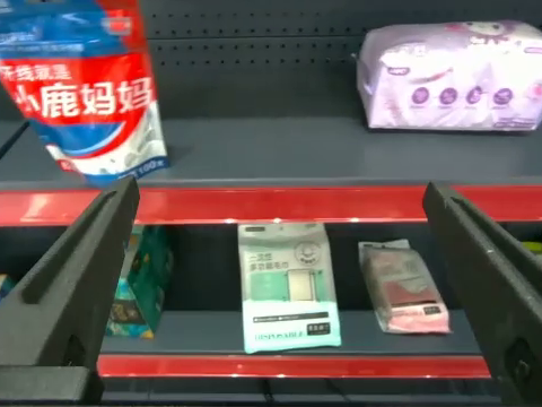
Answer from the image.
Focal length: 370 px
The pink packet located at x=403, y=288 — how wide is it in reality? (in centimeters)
Around 12.8 cm, I'd say.
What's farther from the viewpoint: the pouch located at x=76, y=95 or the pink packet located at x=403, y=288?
The pink packet is farther.
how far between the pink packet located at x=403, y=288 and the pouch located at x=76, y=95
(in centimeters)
~66.2 cm
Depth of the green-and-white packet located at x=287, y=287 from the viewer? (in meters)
Approximately 0.715 m.
